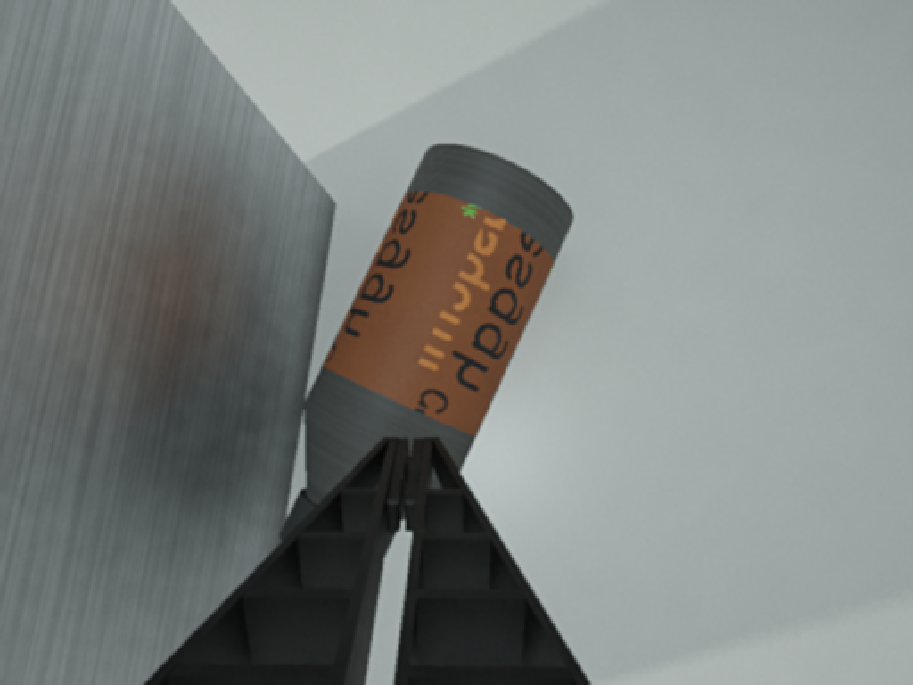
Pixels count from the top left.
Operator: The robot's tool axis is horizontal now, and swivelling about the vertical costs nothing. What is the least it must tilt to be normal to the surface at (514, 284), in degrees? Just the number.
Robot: 40
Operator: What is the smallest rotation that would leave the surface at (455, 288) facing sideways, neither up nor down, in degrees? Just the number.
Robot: 75
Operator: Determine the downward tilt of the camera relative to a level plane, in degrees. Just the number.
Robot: 78
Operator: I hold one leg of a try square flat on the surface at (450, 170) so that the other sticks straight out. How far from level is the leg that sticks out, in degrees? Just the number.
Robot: 68
